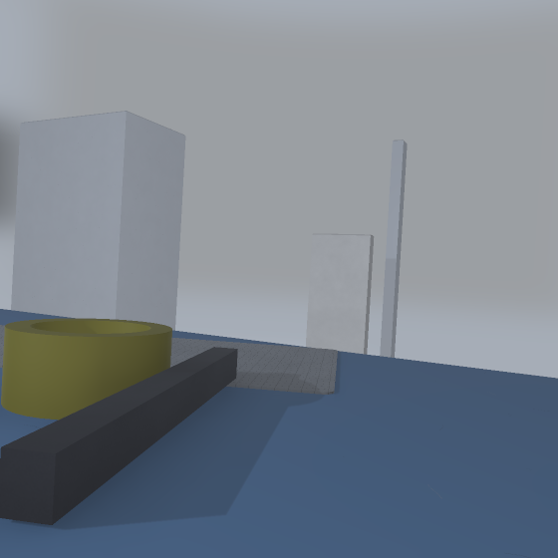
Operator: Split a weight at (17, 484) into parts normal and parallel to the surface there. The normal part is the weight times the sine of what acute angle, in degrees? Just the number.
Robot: 0
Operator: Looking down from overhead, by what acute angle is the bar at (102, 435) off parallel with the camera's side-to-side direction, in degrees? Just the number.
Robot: 81
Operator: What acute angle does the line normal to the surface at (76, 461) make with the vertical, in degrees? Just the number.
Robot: 90
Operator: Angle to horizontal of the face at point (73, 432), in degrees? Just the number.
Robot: 0
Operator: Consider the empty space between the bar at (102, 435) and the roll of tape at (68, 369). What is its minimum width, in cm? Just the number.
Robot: 0.5
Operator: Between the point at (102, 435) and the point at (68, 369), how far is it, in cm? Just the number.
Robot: 10.6
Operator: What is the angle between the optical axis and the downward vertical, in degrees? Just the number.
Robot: 89
